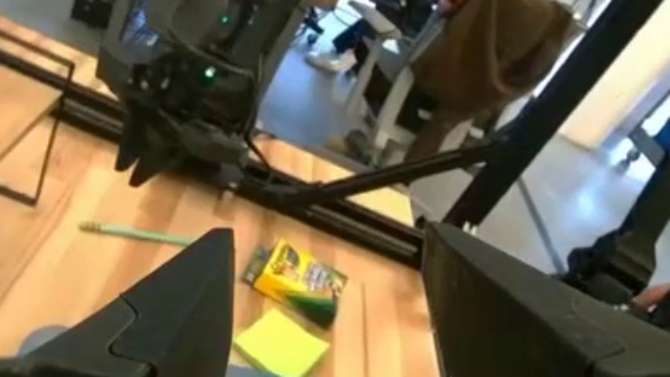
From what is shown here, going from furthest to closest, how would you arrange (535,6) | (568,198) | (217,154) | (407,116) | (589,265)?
(568,198)
(407,116)
(535,6)
(589,265)
(217,154)

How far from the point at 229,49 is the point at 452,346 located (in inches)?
15.87

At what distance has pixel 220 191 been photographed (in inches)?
30.69

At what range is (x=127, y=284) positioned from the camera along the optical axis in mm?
581

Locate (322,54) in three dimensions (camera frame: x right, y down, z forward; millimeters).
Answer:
(-80, -826, 3417)

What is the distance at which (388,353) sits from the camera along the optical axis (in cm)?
70.3

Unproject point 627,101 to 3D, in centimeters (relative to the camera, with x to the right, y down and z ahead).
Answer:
(225.4, -68.6, 454.4)

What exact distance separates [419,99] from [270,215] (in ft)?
4.579

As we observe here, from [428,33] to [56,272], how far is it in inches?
66.36

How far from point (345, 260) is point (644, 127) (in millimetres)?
4696

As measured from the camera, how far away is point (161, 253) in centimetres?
63.9

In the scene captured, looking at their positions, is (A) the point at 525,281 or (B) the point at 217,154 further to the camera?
(B) the point at 217,154

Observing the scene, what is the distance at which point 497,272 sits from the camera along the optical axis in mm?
86

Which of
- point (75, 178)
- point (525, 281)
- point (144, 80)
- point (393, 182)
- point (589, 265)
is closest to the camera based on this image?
point (525, 281)

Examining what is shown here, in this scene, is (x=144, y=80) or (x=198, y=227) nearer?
(x=144, y=80)

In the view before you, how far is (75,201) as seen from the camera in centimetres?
62.7

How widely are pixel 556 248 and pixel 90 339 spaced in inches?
135.96

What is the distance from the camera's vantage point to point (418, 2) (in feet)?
7.019

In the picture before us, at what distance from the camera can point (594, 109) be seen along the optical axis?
4.632 meters

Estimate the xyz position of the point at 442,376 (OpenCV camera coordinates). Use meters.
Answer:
(0.130, 0.231, 0.723)

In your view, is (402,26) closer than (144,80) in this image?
No

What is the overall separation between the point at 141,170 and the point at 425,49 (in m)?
1.578

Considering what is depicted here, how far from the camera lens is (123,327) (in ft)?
0.212
